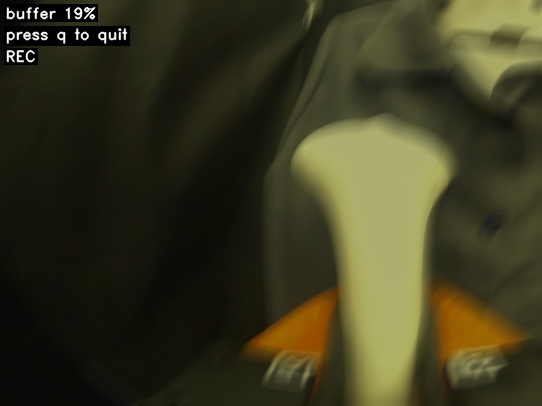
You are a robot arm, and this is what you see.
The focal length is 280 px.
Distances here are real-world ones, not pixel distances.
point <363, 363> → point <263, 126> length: 89.7 cm
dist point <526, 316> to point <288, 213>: 23.7 cm
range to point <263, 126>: 91.0 cm
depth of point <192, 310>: 74.7 cm
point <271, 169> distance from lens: 26.1 cm
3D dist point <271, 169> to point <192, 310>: 67.4 cm
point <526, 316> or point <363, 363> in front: point <363, 363>
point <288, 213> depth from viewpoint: 25.3 cm
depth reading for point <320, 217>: 24.4 cm
